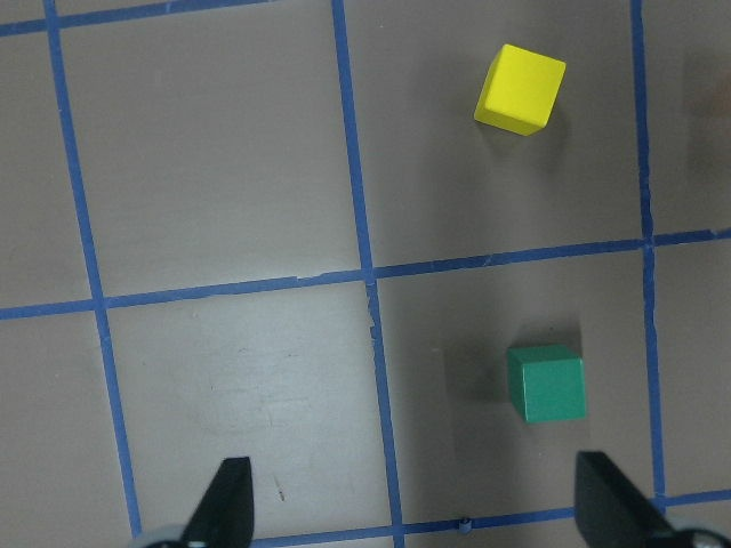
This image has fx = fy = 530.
What is the depth value of the surface at (57,359) in cm?
Answer:
47.3 cm
How far does the camera sit from the surface at (79,77) in cm?
Answer:
44.6 cm
How far back from the lens is the surface at (608,421) in cm?
Answer:
47.4 cm
For this image, determine the depth of the surface at (615,102). Use cm.
Answer:
44.4 cm
From where this photo was taken, how far away is the surface at (283,312) in cm?
Answer:
46.6 cm
Please report the distance between the lens and the surface at (522,284). Use cm.
Answer:
46.1 cm
For this image, determine the depth of the surface at (103,218). Use cm.
Answer:
45.9 cm
